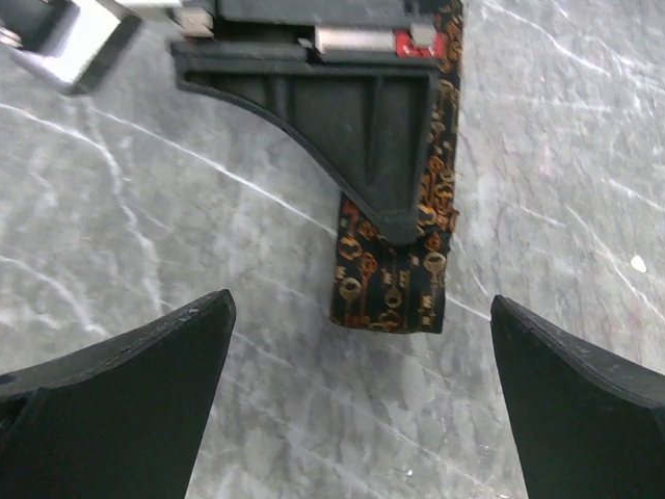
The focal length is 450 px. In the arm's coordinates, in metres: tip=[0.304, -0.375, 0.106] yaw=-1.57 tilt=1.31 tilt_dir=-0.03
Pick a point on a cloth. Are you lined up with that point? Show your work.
Cloth: pixel (388, 295)
Going straight down, the gripper lands at: (349, 357)
Error right in the picture ≈ 0.015 m
Error up in the picture ≈ 0.021 m
Picture right, in the arm's axes = (cos(yaw), sin(yaw)) = (cos(-1.57), sin(-1.57)) = (0.001, -1.000)
Picture up, in the arm's axes = (-sin(yaw), cos(yaw)) = (1.000, 0.001)
Move = error right × picture right + error up × picture up = 0.015 × (0.001, -1.000) + 0.021 × (1.000, 0.001) = (0.021, -0.015) m
Target = tip + move = (0.304, -0.375) + (0.021, -0.015) = (0.325, -0.390) m
Length of the move = √(0.021² + (-0.015)²) = 0.026 m
Lined up (within 0.02 m)? 0.026 ≥ 0.02, so no
